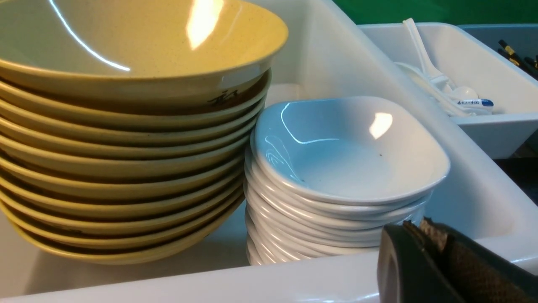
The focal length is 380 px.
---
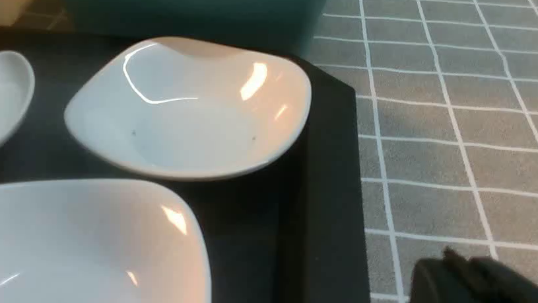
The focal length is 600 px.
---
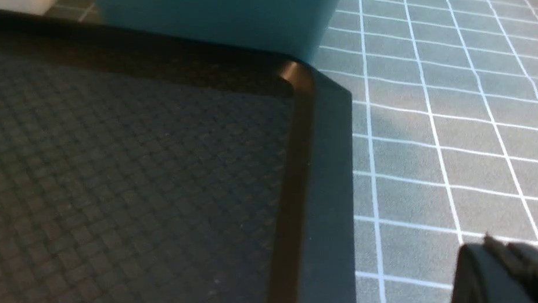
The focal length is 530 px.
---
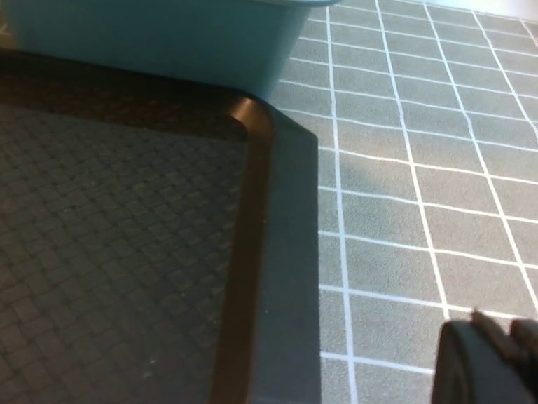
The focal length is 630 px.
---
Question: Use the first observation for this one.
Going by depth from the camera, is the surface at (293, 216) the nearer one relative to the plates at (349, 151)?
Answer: yep

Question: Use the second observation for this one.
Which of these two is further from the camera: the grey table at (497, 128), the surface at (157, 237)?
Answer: the grey table at (497, 128)

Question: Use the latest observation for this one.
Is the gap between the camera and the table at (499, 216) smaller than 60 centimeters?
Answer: yep

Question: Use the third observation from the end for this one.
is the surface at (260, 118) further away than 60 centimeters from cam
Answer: nope

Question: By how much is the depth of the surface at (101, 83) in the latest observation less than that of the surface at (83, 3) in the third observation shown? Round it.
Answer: 7 centimeters

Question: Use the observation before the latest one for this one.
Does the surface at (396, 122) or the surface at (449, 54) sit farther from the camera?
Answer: the surface at (449, 54)

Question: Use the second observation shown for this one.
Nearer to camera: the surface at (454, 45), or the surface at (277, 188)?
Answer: the surface at (277, 188)

